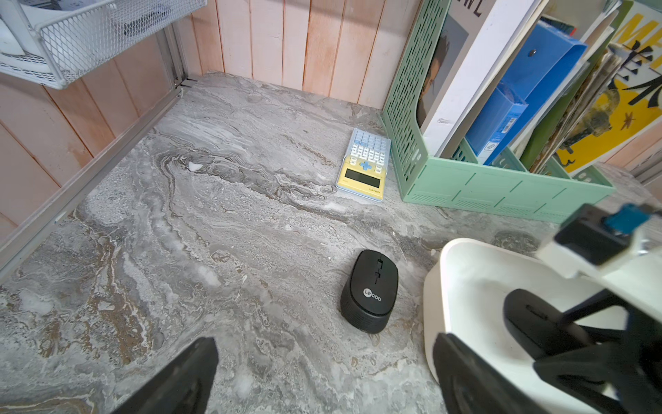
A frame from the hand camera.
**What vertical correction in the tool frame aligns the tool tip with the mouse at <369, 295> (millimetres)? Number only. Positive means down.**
100

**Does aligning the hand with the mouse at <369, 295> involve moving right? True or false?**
True

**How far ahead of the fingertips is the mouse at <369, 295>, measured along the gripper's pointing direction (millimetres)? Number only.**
123

